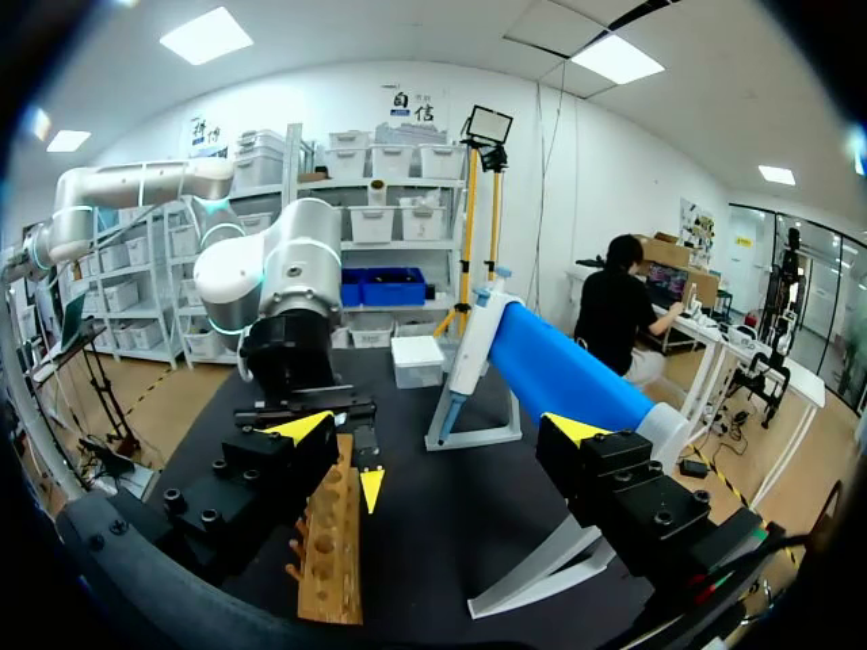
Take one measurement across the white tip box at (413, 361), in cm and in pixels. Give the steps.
Actual size ≈ 10.2 cm
Endpoints: (395, 363), (444, 360)
Size in pixels = √((444 - 395)² + (363 - 360)²) = 49 px
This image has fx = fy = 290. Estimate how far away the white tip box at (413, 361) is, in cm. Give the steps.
Depth = focal length · actual size / size in pixels = 290 · 10.2 / 49 = 60.4 cm
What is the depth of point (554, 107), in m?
2.080
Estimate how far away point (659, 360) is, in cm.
135.5
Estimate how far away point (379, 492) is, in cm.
34.1
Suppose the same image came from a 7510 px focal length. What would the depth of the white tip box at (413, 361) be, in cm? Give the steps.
Depth = focal length · actual size / size in pixels = 7510 · 10.2 / 49 = 1563.3 cm
